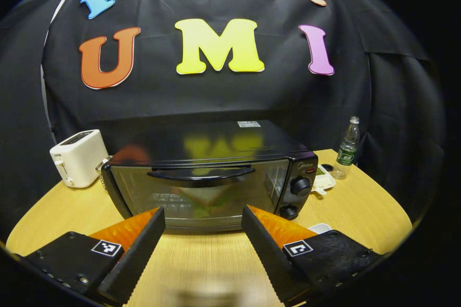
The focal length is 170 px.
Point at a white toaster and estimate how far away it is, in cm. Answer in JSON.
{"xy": [80, 153], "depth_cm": 37.4}
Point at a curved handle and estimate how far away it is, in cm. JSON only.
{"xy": [186, 178], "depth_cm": 18.9}
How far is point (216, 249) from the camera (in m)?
0.24
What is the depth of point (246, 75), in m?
0.55
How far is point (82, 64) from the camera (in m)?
0.48
